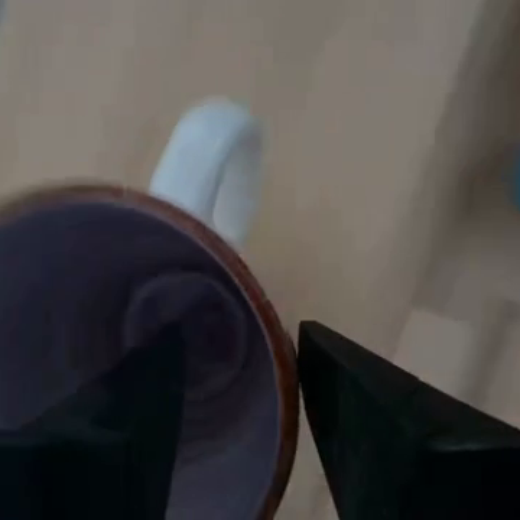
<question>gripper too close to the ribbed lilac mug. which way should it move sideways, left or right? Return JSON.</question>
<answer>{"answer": "right"}</answer>
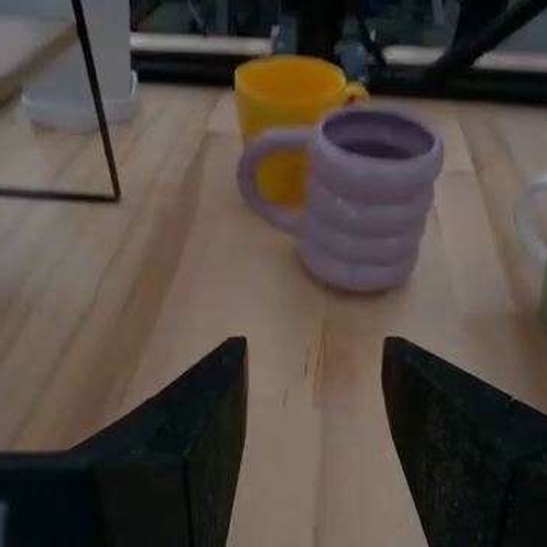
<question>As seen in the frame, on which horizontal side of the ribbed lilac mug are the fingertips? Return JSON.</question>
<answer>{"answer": "left"}</answer>
